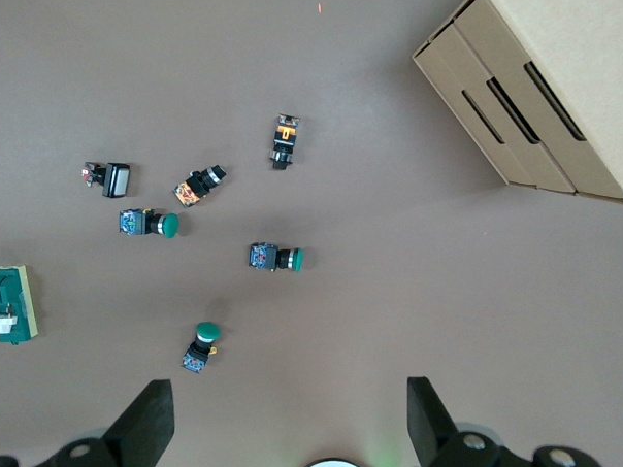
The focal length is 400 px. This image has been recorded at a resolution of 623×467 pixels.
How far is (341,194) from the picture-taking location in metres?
0.611

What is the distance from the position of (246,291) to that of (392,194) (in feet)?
0.910

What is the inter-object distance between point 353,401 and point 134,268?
0.427m

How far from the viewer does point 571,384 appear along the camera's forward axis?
2.203 ft

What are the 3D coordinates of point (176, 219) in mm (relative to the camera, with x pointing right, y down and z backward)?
(-204, -22, -608)

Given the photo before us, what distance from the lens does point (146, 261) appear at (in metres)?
0.635

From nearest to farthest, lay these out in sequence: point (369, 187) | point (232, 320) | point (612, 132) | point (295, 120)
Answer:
point (612, 132), point (295, 120), point (369, 187), point (232, 320)

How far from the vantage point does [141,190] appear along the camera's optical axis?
612 mm

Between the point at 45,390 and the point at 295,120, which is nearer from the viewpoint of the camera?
the point at 295,120

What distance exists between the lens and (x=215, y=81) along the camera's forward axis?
0.580m

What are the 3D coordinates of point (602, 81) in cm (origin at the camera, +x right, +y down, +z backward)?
(25.1, -13.1, -33.9)

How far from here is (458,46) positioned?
17.03 inches

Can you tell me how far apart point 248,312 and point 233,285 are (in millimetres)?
52

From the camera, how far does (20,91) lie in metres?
0.585

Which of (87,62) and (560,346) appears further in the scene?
(560,346)

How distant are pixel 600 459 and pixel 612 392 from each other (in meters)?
0.134

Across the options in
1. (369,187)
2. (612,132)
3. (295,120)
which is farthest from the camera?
(369,187)

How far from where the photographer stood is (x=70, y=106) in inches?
23.17

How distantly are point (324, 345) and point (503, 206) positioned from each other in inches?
14.26

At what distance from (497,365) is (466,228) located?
0.814 feet

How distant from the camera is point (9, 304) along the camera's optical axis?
61.1 centimetres

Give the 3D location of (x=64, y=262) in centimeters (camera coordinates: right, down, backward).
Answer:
(-39.3, 4.6, -63.6)

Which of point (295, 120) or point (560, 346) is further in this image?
point (560, 346)
